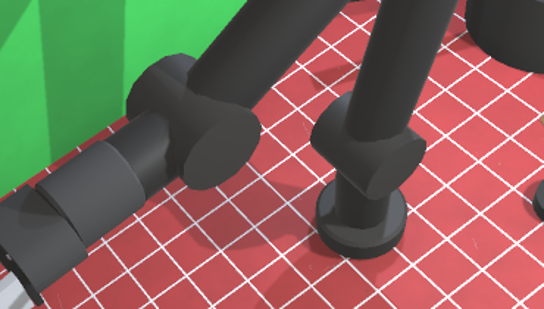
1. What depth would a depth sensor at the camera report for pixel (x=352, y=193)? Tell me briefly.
Measured from the camera, pixel (x=352, y=193) is 81.7 cm away.
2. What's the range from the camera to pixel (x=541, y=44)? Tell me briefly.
The camera depth at pixel (x=541, y=44) is 98.5 cm.
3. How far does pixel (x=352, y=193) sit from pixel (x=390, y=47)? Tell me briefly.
From pixel (x=390, y=47) to pixel (x=352, y=193) it is 18.8 cm.
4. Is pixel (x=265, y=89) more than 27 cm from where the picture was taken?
yes
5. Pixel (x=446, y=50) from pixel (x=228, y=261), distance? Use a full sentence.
A string stretched from pixel (x=446, y=50) to pixel (x=228, y=261) would measure 40.1 cm.
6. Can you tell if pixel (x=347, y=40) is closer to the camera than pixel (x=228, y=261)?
no
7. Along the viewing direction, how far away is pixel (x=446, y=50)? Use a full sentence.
From where the picture was taken, pixel (x=446, y=50) is about 105.6 cm away.
